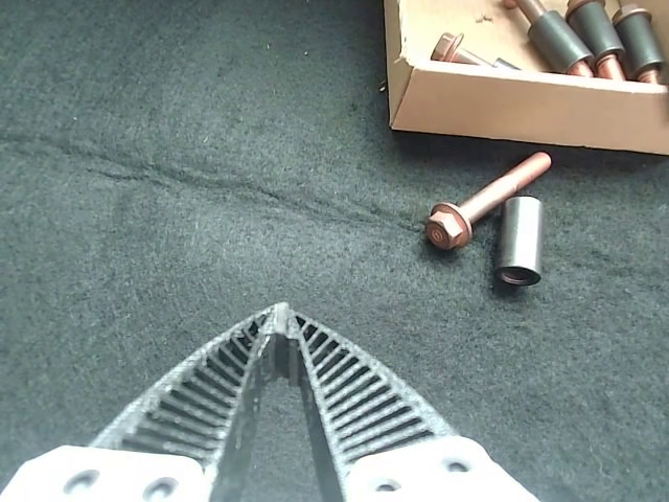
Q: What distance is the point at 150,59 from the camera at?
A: about 23 centimetres
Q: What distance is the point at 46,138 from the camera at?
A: about 20 centimetres
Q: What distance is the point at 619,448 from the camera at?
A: about 18 centimetres
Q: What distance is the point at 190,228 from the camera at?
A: about 19 centimetres
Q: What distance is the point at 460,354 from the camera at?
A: about 19 centimetres
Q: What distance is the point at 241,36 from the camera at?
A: about 24 centimetres
